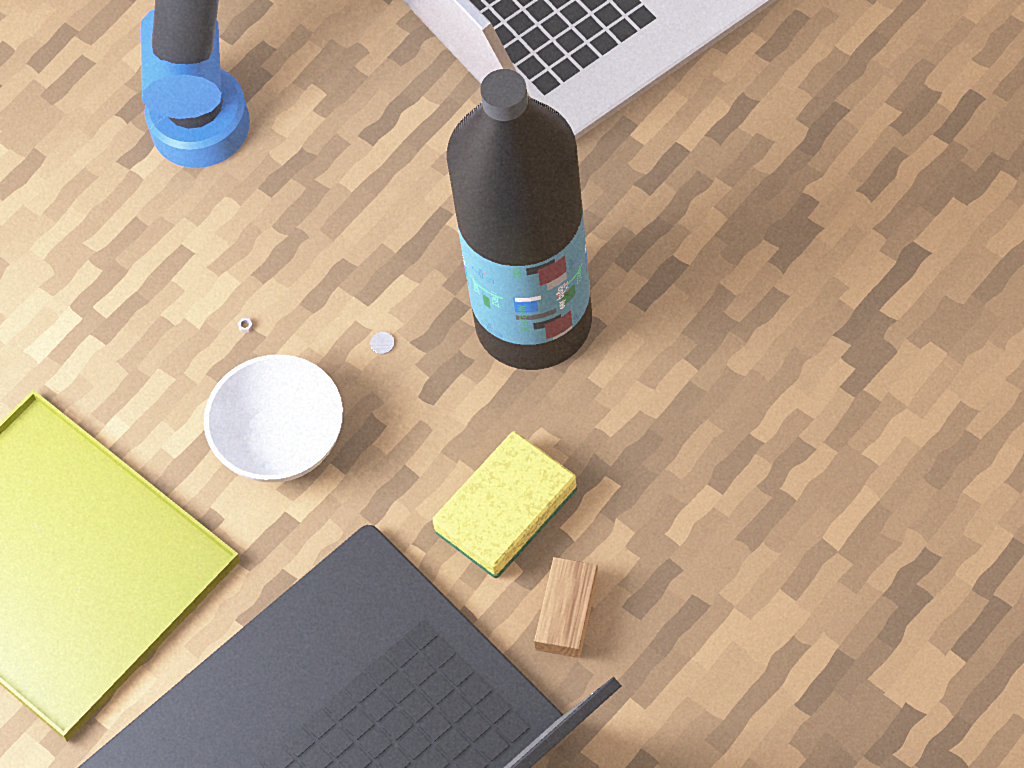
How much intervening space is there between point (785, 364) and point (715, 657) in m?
0.24

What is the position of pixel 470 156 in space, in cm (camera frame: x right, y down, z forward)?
(-2.7, -15.1, 188.6)

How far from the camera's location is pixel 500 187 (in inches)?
74.25

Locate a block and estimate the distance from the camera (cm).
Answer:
(566, 607), 199.3 cm

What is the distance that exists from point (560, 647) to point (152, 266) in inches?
17.65

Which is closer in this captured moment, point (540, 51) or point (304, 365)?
point (304, 365)

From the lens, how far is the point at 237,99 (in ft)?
7.17

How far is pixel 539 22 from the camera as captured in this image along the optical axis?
7.306ft

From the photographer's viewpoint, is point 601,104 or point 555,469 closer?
point 555,469

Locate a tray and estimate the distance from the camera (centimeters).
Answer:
[87,566], 204.9 centimeters

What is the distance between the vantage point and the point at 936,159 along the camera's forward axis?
2.16 m

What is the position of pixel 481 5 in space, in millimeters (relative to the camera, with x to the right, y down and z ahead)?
(-24, -297, 2237)

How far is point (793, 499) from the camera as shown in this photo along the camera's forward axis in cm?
203.8

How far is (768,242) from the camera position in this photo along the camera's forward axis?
2.14 m

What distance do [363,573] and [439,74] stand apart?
431mm

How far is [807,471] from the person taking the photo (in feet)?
6.72

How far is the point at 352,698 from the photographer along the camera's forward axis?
1.98 meters

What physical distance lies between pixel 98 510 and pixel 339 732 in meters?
0.26

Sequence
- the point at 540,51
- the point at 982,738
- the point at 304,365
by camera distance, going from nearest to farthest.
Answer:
the point at 982,738 < the point at 304,365 < the point at 540,51
